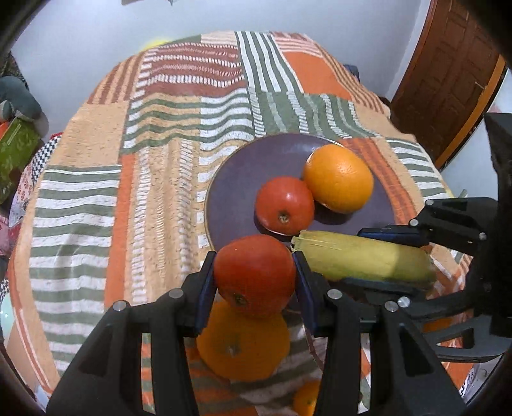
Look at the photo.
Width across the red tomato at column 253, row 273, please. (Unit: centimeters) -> Approximately 4.2 cm.
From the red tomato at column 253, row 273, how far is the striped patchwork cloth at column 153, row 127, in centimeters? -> Approximately 23.5 cm.
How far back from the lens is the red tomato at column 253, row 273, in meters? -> Approximately 0.087 m.
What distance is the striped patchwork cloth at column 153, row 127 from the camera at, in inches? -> Approximately 8.7 in.
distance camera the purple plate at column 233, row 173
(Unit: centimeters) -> Approximately 19.6 cm.
